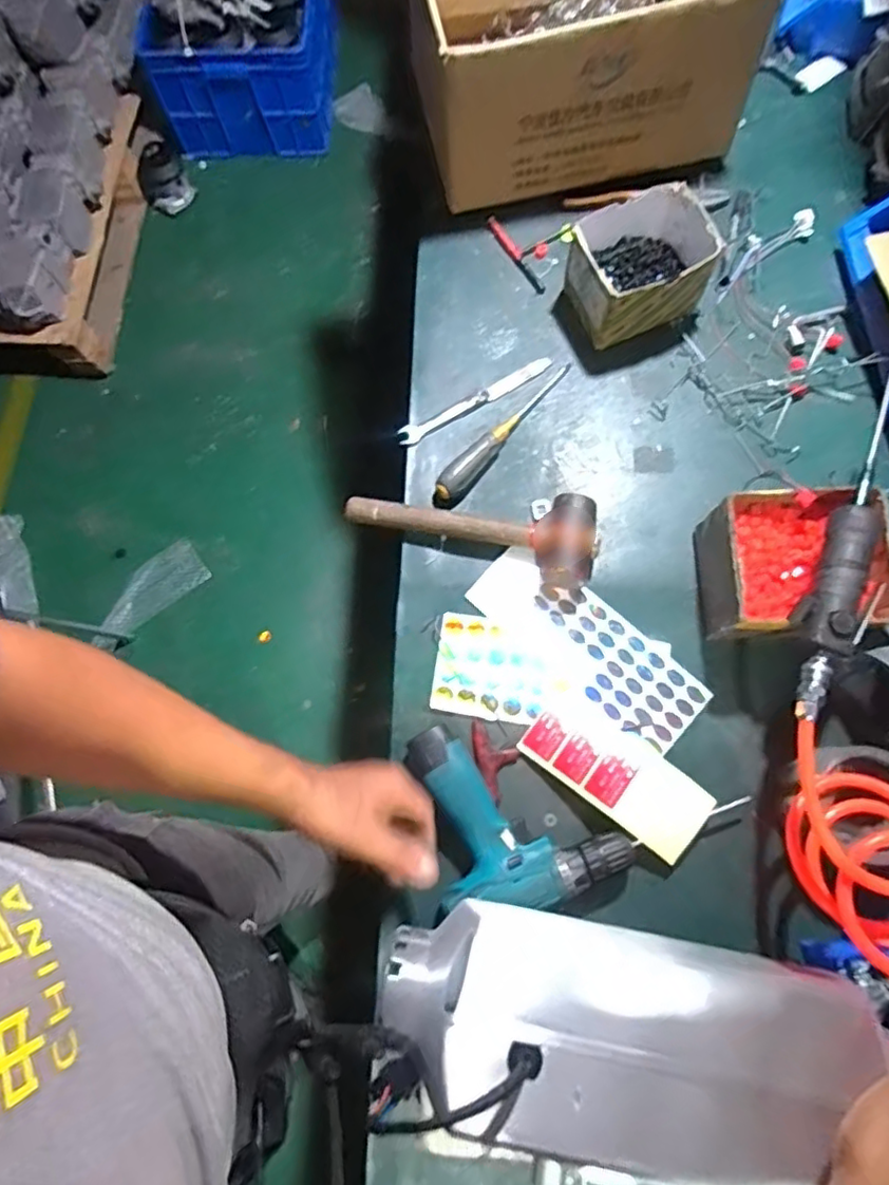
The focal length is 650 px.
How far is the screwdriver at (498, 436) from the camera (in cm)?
76.0
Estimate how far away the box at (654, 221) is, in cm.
77.2
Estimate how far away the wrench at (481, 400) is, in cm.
77.9
